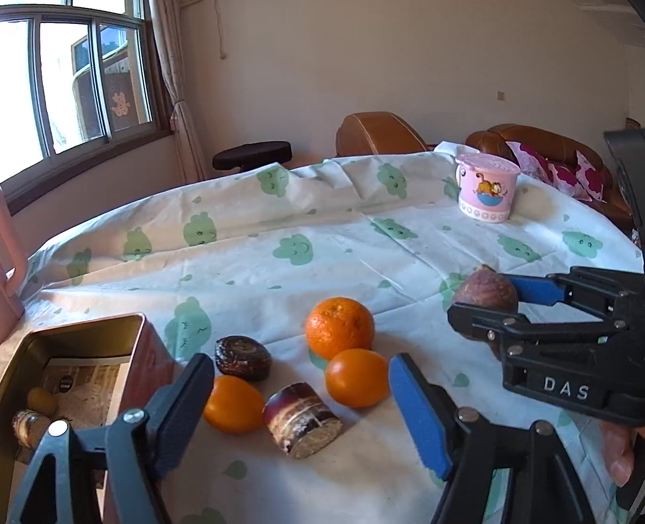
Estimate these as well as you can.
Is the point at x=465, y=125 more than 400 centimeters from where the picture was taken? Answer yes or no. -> no
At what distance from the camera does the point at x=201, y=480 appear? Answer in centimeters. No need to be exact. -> Around 11 centimeters.
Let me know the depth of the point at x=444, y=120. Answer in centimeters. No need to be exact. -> I'd estimate 220 centimeters.
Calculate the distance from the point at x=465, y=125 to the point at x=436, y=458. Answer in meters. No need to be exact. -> Looks like 2.84 meters.
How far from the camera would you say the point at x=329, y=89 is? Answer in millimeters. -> Close to 2083 millimeters.
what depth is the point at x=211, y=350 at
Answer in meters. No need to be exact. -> Maybe 0.20 meters.
